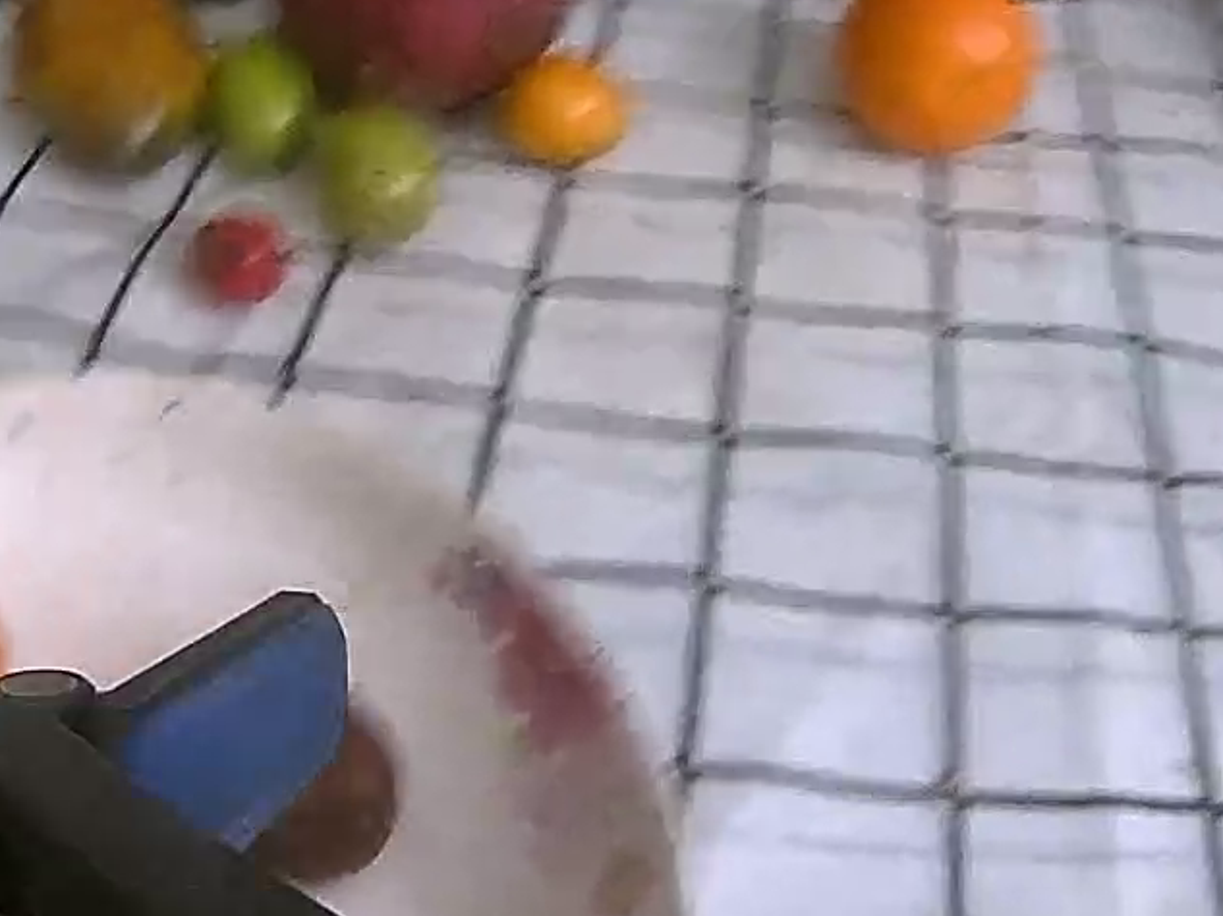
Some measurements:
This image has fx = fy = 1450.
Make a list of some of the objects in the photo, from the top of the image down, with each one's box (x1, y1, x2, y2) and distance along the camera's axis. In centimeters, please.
green lime: [209, 35, 317, 172]; 33.3 cm
small orange fruit: [498, 52, 632, 168]; 34.7 cm
green lime: [315, 104, 439, 249]; 31.6 cm
red cherry tomato: [189, 213, 292, 307]; 30.0 cm
brown round fruit: [251, 703, 400, 885]; 19.5 cm

